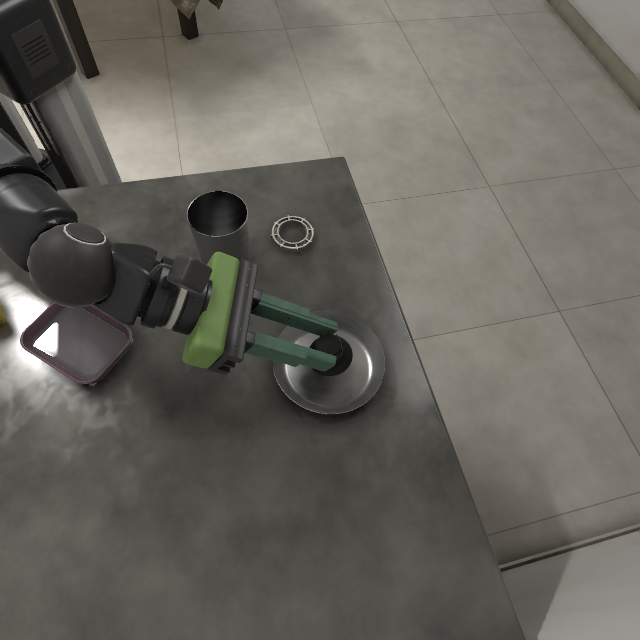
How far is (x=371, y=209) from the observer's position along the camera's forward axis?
177.2 cm

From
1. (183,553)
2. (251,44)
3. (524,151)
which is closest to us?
(183,553)

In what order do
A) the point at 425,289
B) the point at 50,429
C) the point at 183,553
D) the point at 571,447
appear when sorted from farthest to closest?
the point at 425,289 → the point at 571,447 → the point at 50,429 → the point at 183,553

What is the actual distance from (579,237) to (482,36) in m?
1.338

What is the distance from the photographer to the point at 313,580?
458 mm

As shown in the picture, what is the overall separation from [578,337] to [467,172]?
0.802 metres

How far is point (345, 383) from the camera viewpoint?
0.561 meters

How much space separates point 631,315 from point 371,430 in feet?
4.932

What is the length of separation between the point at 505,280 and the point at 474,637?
138.8 cm

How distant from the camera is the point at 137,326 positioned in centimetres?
58.0

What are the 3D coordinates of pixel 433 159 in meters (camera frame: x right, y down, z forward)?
(0.477, -0.674, 1.932)

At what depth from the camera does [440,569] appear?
0.471 m

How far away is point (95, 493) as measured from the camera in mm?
483

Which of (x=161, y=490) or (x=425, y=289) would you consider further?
(x=425, y=289)

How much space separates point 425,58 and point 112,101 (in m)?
1.489

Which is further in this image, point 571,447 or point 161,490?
point 571,447

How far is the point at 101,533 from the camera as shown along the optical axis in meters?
0.465

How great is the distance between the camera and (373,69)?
2.206 m

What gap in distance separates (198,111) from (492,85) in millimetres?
1391

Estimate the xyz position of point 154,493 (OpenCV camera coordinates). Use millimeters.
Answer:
(-175, 184, 487)

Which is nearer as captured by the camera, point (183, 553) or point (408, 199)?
point (183, 553)

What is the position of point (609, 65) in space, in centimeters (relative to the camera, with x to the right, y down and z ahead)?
(145.7, -128.1, 231.5)

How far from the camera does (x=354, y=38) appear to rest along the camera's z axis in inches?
91.37
